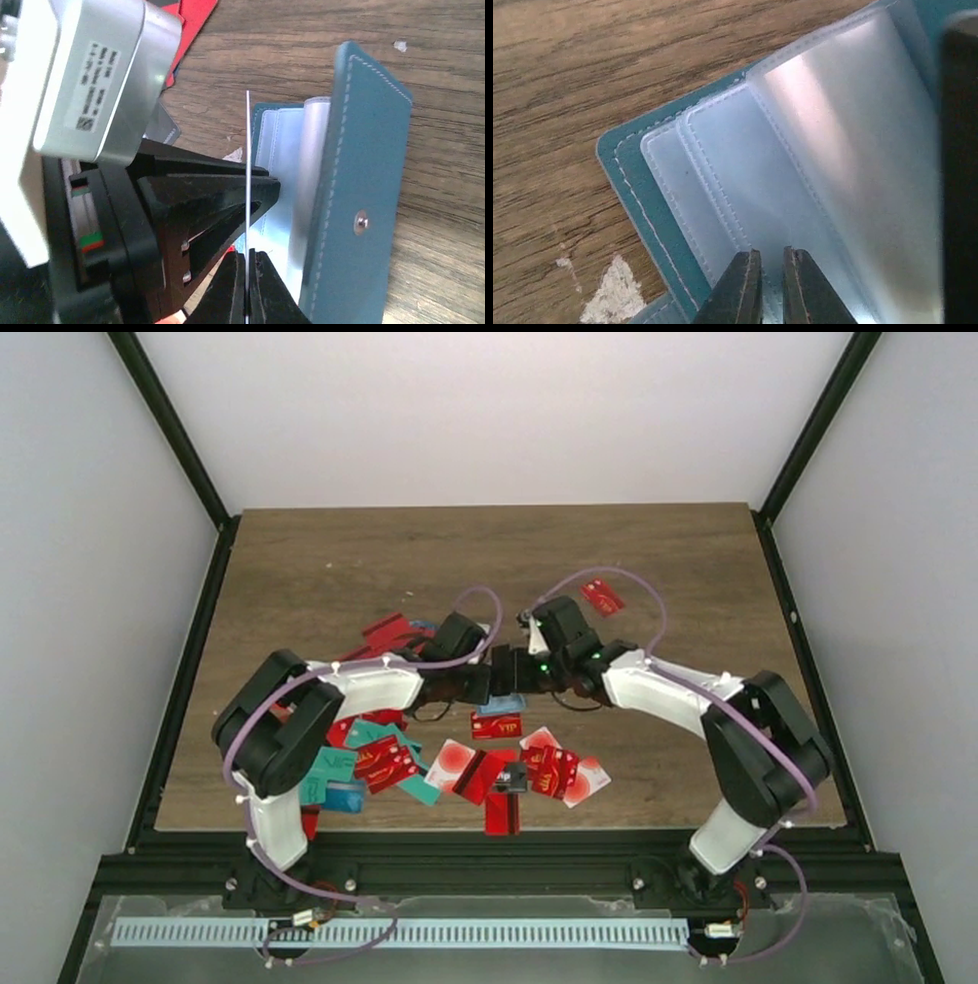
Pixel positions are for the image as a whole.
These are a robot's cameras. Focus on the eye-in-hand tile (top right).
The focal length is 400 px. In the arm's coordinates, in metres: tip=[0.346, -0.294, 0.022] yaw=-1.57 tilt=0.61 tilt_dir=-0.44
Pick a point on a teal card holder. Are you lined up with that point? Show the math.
Teal card holder: at (776, 145)
Spot straight below the gripper: (773, 274)
Gap right in the picture ≈ 0.000 m
Gap up in the picture ≈ 0.030 m
Picture right, in the arm's axes = (cos(yaw), sin(yaw)) = (cos(-1.57), sin(-1.57)) = (0.001, -1.000)
Picture up, in the arm's axes = (-sin(yaw), cos(yaw)) = (1.000, 0.001)
Move = gap right × picture right + gap up × picture up = 0.000 × (0.001, -1.000) + 0.030 × (1.000, 0.001) = (0.030, 0.000) m
Target = tip + move = (0.346, -0.294) + (0.030, 0.000) = (0.376, -0.294) m
Length of the move = √(0.030² + 0.000²) = 0.030 m
Lined up (within 0.02 m)? 0.030 ≥ 0.02, so no
